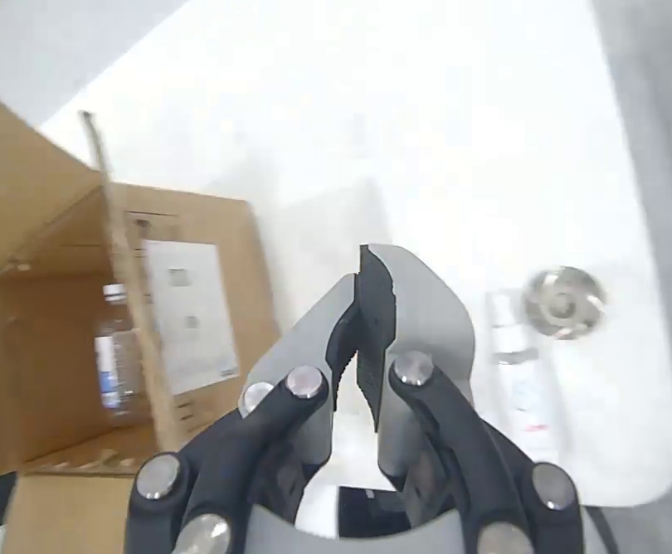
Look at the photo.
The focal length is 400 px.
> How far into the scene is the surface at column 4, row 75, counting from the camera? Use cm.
About 216.3 centimetres.
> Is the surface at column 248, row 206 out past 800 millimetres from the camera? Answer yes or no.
No.
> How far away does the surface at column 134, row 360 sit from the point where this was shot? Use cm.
About 52.1 centimetres from the camera.
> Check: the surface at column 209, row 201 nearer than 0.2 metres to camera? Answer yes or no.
No.
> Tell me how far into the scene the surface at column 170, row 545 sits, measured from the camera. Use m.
0.064 metres.
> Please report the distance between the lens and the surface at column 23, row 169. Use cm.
Roughly 32.3 centimetres.
